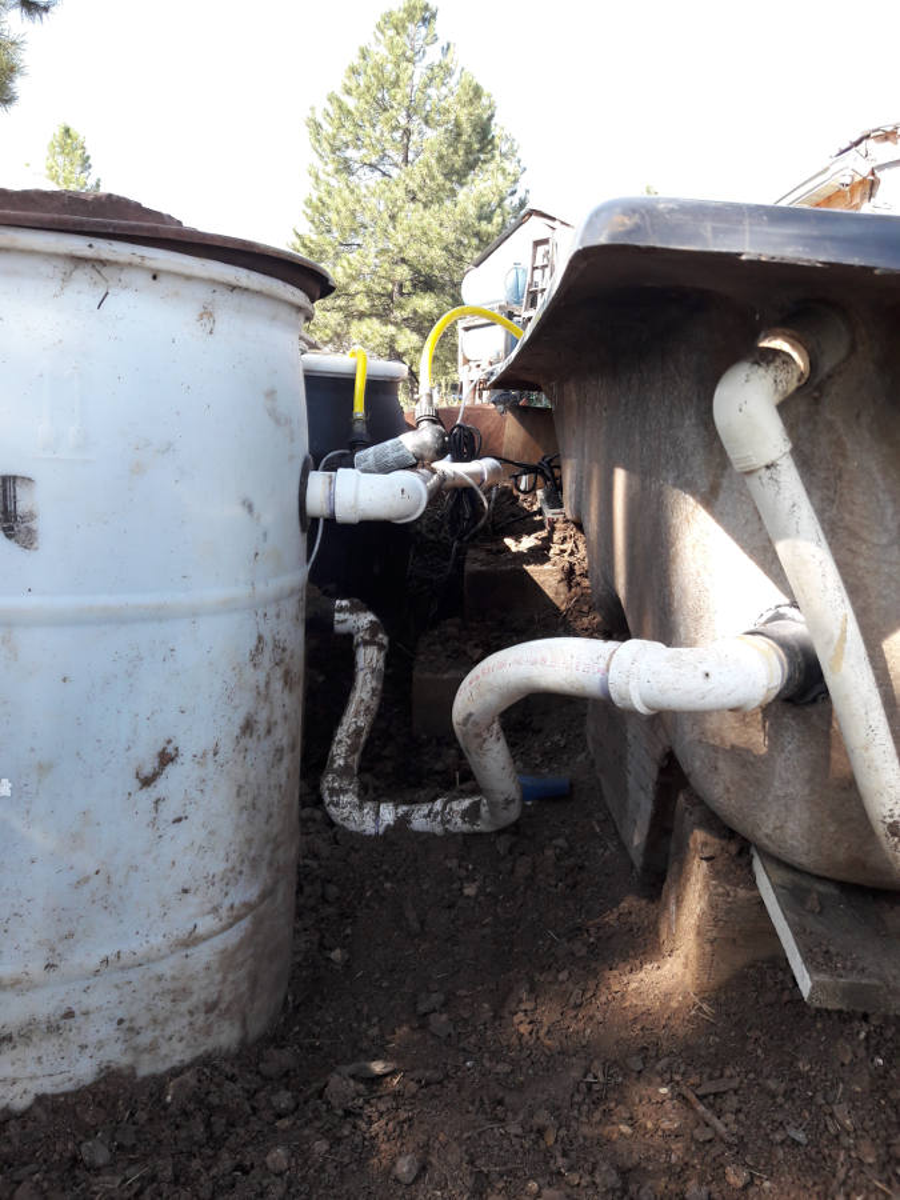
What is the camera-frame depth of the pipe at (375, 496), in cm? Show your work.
Edges: (305, 496), (429, 496)
True size across the line of sight ≈ 13.5 cm
Apparent size = 429 - 305 = 124 px
Focal length ≈ 970 px
Distance = focal length * true size / apparent size = 970 * 13.5 / 124 = 105.6 cm
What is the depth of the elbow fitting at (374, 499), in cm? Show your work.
Edges: (305, 495), (429, 495)
True size across the line of sight ≈ 13.5 cm
Apparent size = 429 - 305 = 124 px
Distance = focal length * true size / apparent size = 970 * 13.5 / 124 = 105.6 cm
